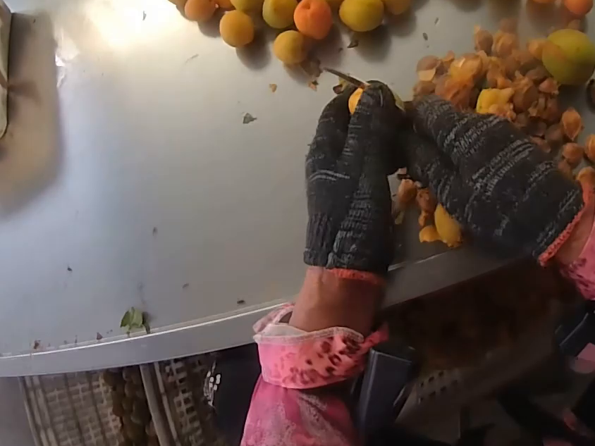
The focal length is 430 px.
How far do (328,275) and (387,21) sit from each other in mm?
294

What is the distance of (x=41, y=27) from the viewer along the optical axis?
0.56 m

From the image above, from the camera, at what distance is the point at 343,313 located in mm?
275

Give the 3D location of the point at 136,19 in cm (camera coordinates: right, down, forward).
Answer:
(-246.1, -286.4, 554.7)

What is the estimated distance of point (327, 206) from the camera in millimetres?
267

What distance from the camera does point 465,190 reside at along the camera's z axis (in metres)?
0.24

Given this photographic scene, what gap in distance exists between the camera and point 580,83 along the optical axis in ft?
1.06

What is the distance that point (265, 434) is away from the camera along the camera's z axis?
0.28m

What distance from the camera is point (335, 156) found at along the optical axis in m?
0.28

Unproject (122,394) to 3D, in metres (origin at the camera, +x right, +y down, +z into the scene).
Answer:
(-0.385, 0.383, 0.840)

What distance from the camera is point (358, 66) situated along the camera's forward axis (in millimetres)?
431

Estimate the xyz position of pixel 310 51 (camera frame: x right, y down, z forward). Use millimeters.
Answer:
(11, -170, 407)

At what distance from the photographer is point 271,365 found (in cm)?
28.8
